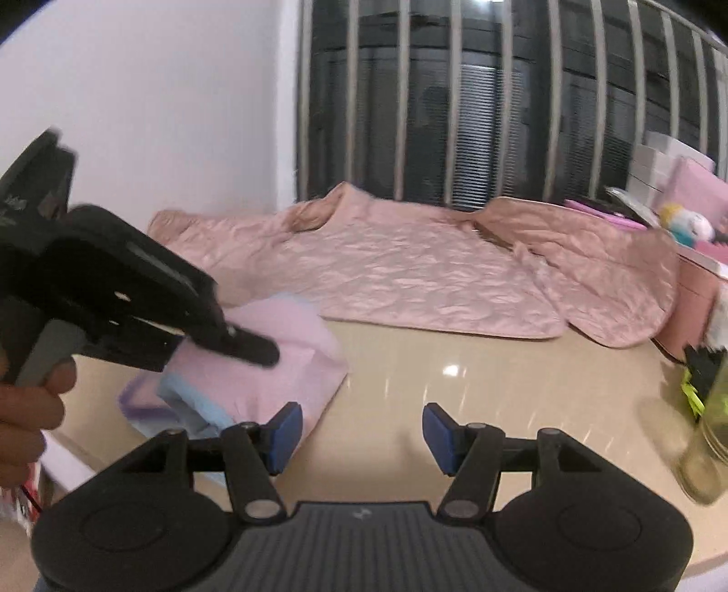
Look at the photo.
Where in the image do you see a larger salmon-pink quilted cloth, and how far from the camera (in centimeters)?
(410, 273), 51.0 centimeters
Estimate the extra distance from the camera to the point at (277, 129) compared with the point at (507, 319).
About 51.7 centimeters further away.
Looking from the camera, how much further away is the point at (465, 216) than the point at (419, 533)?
Around 73.2 centimeters deeper.
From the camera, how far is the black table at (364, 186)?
I don't see the black table anywhere in the frame.
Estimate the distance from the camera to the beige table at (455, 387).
It's roughly 29.2 centimeters from the lens.
